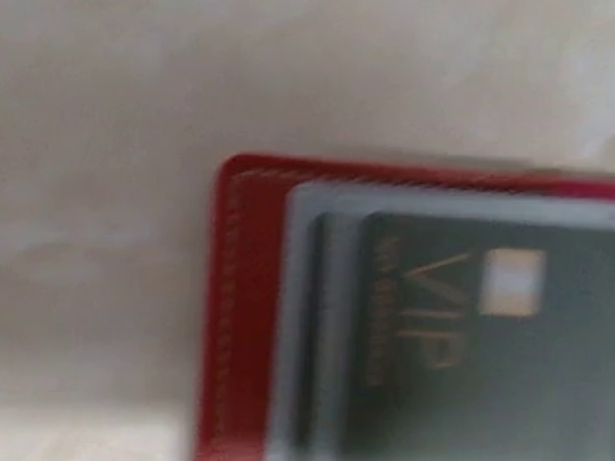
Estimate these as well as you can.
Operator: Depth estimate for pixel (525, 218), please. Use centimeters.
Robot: 14.0 centimeters
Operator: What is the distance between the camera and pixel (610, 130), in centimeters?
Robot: 14.8 centimeters
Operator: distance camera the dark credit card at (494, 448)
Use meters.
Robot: 0.142 meters
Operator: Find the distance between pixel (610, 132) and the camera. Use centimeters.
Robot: 14.8 centimeters
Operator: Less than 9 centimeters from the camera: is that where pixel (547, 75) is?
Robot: no
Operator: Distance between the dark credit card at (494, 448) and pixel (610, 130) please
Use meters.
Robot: 0.060 meters
